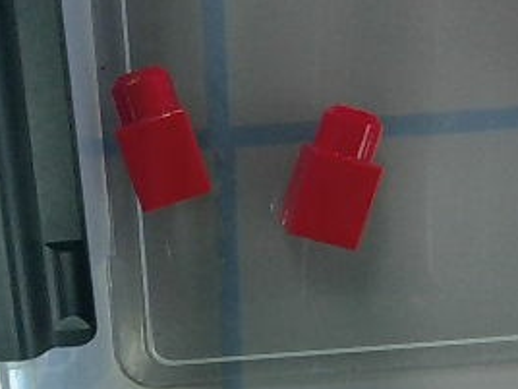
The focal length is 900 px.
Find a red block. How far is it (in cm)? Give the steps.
Location: (337, 177)
Edges: (315, 241), (358, 109)
Size in the image = sqrt((358 - 315)^2 + (241 - 109)^2) = 139 px
Real size ≈ 5.9 cm
Depth = focal length * real size / size in the image = 900 * 5.9 / 139 = 38.2 cm
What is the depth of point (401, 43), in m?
0.40
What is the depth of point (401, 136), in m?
0.41
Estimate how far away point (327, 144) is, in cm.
37.8
